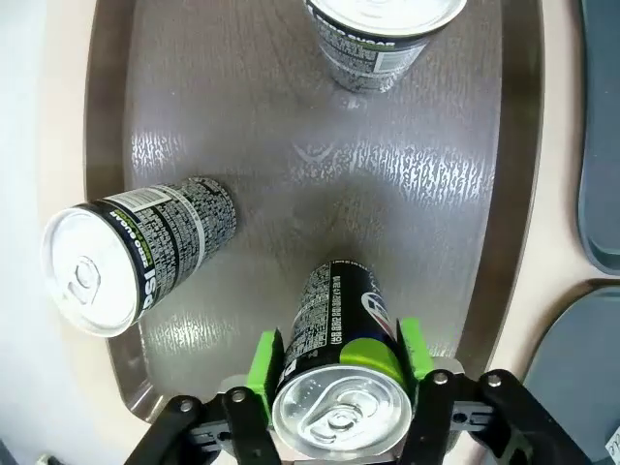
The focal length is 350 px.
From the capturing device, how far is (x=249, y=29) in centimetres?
19.1

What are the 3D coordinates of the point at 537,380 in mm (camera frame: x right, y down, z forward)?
(197, 124, 243)

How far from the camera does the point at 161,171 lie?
0.223 m

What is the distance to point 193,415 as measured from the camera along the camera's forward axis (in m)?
0.095

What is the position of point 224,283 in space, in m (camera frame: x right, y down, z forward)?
(-0.060, 0.032, 0.241)

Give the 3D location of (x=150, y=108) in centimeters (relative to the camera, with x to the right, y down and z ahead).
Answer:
(-10.8, -8.8, 21.2)

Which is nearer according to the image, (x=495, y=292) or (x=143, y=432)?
(x=495, y=292)

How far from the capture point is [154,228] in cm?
12.7

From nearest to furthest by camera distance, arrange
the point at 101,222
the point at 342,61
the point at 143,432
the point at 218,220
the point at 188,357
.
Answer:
the point at 101,222 → the point at 342,61 → the point at 218,220 → the point at 188,357 → the point at 143,432

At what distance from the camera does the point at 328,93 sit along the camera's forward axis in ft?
0.651

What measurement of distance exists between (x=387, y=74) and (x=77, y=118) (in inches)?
9.09

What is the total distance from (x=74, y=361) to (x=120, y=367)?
0.100 meters

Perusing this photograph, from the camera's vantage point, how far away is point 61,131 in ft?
0.736

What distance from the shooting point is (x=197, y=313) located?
0.252m

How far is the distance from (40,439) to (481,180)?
0.700 m

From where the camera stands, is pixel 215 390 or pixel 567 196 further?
pixel 215 390

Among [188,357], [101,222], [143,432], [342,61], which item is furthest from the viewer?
[143,432]

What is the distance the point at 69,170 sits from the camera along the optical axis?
23.3cm

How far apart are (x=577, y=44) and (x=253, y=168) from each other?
0.249 meters

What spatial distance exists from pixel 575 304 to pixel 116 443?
506mm

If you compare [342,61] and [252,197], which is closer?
[342,61]

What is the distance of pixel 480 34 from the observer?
0.578 ft
